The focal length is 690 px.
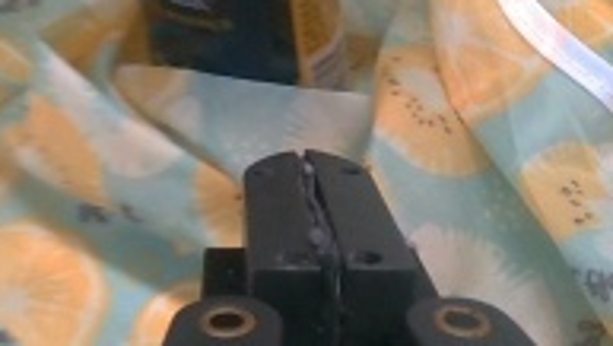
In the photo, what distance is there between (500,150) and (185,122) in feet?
0.238

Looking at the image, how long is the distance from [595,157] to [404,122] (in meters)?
0.041

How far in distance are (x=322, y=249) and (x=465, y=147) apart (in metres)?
0.084

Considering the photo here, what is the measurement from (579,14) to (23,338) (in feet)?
0.559

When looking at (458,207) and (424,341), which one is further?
(458,207)

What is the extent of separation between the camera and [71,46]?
7.19 inches

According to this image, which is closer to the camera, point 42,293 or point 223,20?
point 223,20

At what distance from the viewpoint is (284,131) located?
16.6 centimetres

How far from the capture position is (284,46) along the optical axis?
16.6cm

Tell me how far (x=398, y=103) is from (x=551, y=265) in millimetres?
49

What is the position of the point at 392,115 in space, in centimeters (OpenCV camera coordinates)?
(1.9, -1.3, 16.2)

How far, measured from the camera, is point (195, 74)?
0.553 ft

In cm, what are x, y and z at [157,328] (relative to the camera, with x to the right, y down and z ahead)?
(-4.0, 4.1, 18.1)

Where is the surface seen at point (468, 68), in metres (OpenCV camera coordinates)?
(0.037, -0.024, 0.165)

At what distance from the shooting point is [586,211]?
14.8 cm

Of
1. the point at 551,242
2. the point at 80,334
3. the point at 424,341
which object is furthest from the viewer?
the point at 80,334

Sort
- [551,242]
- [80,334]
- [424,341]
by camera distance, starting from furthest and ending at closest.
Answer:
[80,334] → [551,242] → [424,341]

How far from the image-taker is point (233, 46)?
164mm

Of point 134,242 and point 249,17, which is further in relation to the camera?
point 134,242

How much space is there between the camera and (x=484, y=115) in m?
0.161

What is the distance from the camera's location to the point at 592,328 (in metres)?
0.146

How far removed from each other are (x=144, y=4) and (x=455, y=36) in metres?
0.076

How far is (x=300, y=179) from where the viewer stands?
0.355 feet
